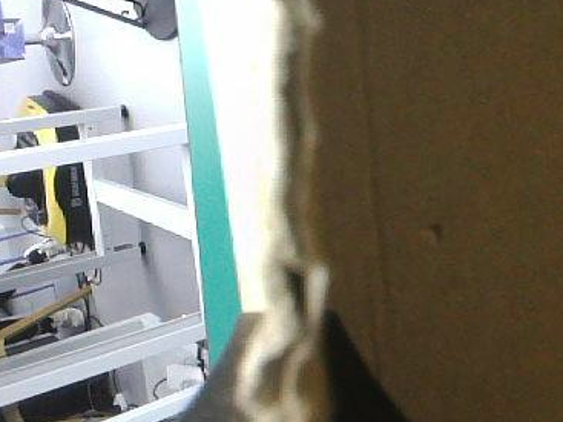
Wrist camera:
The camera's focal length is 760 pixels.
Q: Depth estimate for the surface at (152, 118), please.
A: 2.60 meters
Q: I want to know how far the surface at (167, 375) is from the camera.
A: 3.00 meters
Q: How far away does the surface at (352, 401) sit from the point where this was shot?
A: 0.09 meters
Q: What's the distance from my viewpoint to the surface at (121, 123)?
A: 2.81 meters
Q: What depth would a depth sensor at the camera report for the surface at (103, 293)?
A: 3.42 meters
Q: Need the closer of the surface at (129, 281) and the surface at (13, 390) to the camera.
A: the surface at (13, 390)
